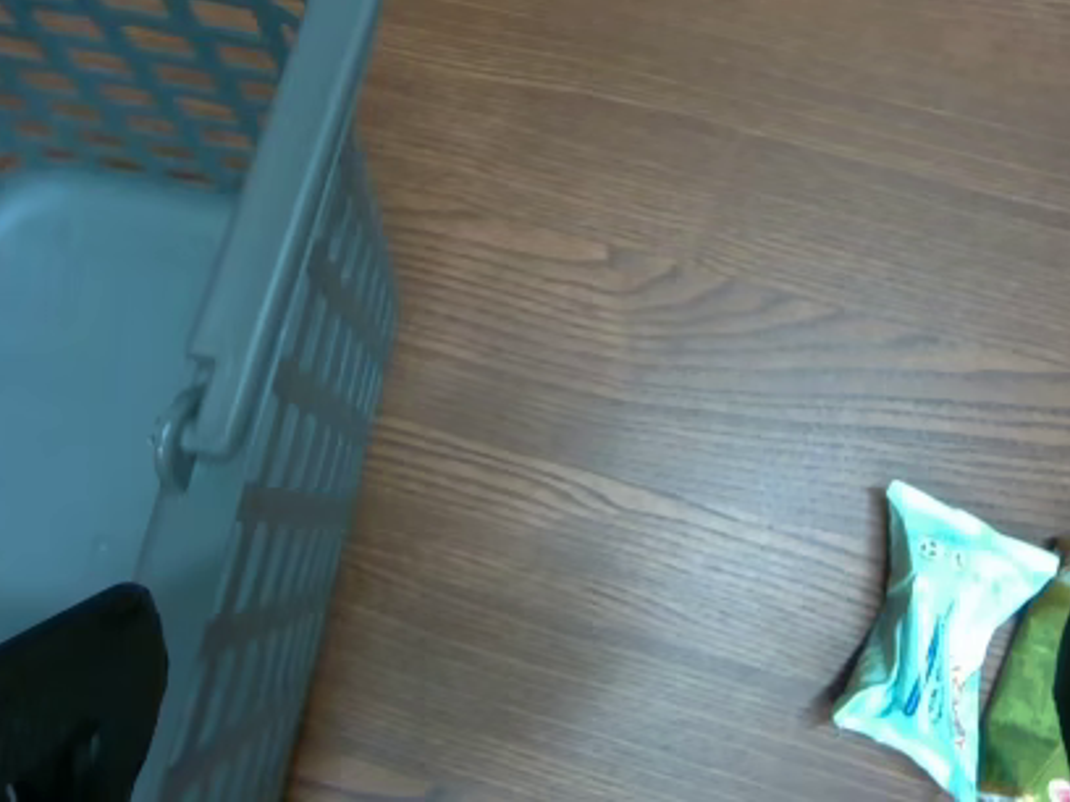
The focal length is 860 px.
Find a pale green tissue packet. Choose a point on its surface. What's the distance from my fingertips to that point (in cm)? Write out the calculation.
Where the fingertips would meet: at (588, 635), depth ≈ 9.5 cm
Pale green tissue packet: at (969, 575), depth ≈ 40.5 cm
Forward = object depth - fingertip depth = 40.5 - 9.5 = 31.0 cm
Right of the fingertips ≈ 17.8 cm
Down from the fingertips ≈ 8.1 cm
Straight-line distance = √(forward² + right² + down²) = √(31.0² + 17.8² + 8.1²) = 36.7 cm
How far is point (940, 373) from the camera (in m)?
0.461
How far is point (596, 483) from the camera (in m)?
0.442
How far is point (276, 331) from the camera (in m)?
0.179
